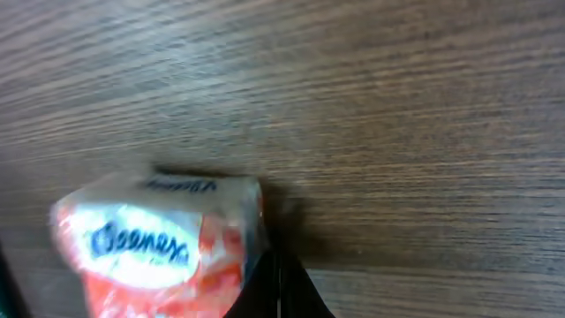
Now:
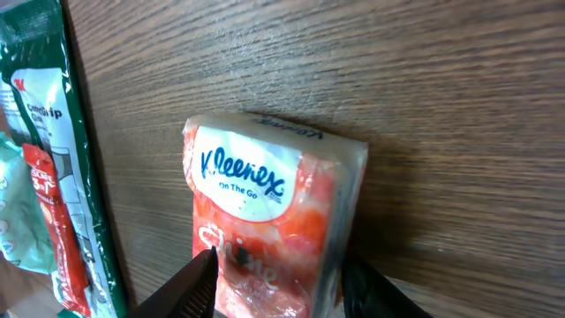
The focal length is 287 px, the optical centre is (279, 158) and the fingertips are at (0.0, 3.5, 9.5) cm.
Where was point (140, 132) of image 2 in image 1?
[33, 164]
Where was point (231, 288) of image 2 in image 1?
out of view
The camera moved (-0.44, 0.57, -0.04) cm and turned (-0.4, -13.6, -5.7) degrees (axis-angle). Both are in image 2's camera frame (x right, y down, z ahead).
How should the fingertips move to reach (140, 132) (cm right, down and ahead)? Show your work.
Match in image 1: (33, 164)
Lens distortion: small
Without the rotation = (33, 164) rotated by (0.4, 13.6, 5.7) degrees = (133, 143)
Parallax in y = 143 - 132 = 11 px
Pixels from centre = 143 - 158 = -15 px
Depth = (focal length × move down - pixels from centre × move ahead) / parallax = (287 × 0.57 - (-15) × (-0.04)) / 11 = (163.59 - 0.6) / 11 = 162.99 / 11 = 14.8 cm
Right of the camera = (x - centre x) × depth / focal length = (140 - 279) × 14.8 / 287 = -7.2 cm
Down from the camera = (y - centre y) × depth / focal length = (132 - 158) × 14.8 / 287 = -1.3 cm
From the fingertips = (right, down, depth) - fingertips = (-7.2, -1.3, 14.8) - (0.0, 3.5, 9.5) = (-7.2, -4.8, 5.3) cm
Would the fingertips close on that exact spot? no
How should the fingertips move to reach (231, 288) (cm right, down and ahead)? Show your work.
Match in image 1: out of view, so can't triangulate
Depth by eye ≈ 9.8 cm
Right of the camera = (x - centre x) × depth / focal length = (231 - 279) × 9.8 / 287 = -1.6 cm
Down from the camera = (y - centre y) × depth / focal length = (288 - 158) × 9.8 / 287 = 4.4 cm
From the fingertips = (right, down, depth) - fingertips = (-1.6, 4.4, 9.8) - (0.0, 3.5, 9.5) = (-1.6, 0.9, 0.3) cm
Would the fingertips close on that exact spot? maybe
